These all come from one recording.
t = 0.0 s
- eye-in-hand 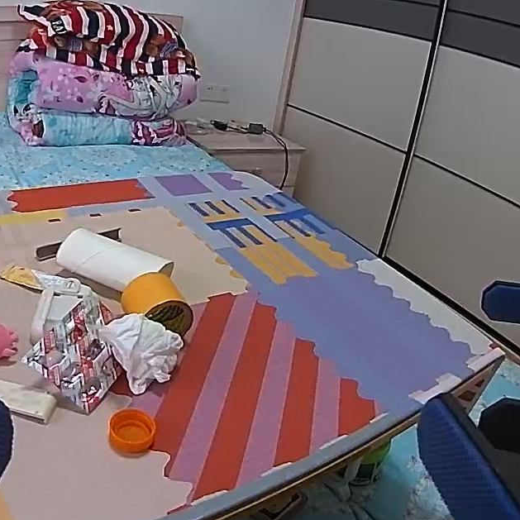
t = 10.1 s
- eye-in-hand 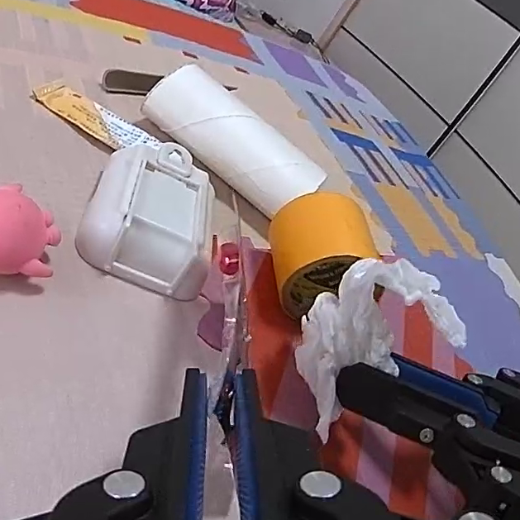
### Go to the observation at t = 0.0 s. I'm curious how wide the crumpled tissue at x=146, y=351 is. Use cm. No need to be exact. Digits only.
4

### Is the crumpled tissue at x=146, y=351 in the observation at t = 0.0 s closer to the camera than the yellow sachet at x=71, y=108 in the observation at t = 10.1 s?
no

